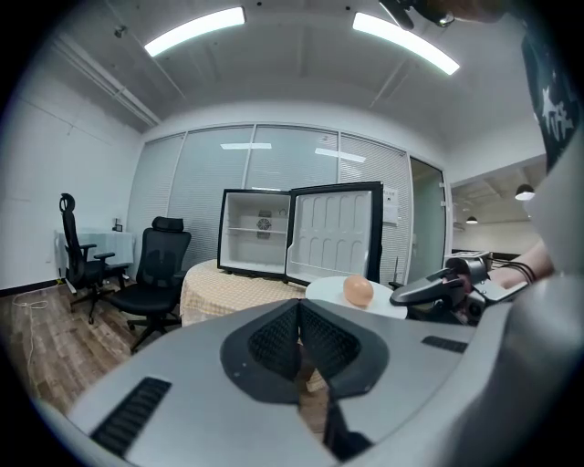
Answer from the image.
Compute the depth of point (305,330) in camera coordinates. No need to be exact. 0.1 m
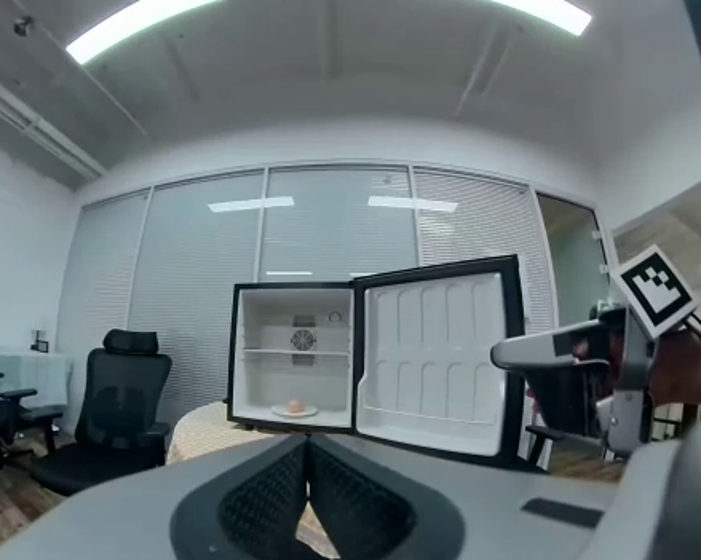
Compute the depth of point (273,224) in camera coordinates. No need to be exact. 1.7 m
